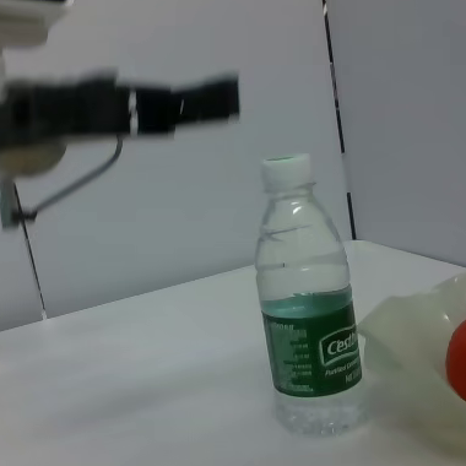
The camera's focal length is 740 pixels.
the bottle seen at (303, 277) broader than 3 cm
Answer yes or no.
Yes.

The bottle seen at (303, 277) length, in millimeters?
~176 mm.

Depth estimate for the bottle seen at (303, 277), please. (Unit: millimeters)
~455 mm.

